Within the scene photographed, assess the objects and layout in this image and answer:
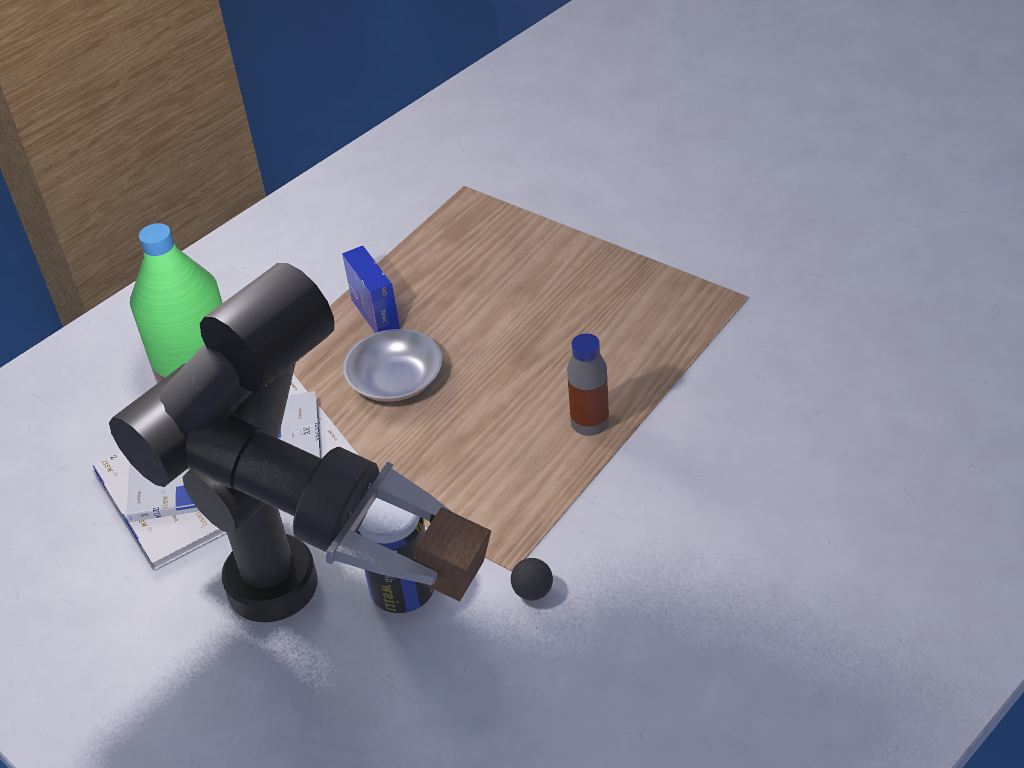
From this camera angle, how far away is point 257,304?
45.15 inches

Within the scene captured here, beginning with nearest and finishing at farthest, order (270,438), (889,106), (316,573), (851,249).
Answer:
(270,438), (316,573), (851,249), (889,106)

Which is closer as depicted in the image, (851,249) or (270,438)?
(270,438)

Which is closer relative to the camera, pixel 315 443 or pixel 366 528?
pixel 366 528

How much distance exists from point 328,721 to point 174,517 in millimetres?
314

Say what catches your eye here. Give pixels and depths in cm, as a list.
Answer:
- box [370, 290]: 174.0 cm
- ball [531, 579]: 147.8 cm

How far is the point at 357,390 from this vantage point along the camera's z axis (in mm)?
1696

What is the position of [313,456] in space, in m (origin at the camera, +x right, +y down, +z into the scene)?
(-0.163, 0.059, 1.221)

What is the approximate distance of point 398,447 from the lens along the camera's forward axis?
1666 millimetres

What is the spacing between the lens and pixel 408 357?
5.772 feet

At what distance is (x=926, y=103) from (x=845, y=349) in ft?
1.665

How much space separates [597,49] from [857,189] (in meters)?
0.487

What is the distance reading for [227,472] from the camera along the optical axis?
1.213 meters

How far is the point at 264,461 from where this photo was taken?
1.207 metres

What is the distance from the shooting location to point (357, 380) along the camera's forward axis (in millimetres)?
1730

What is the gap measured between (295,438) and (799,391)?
1.866ft

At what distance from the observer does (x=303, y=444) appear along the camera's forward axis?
1647 mm

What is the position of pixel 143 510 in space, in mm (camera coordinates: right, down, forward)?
(-395, 136, 1597)
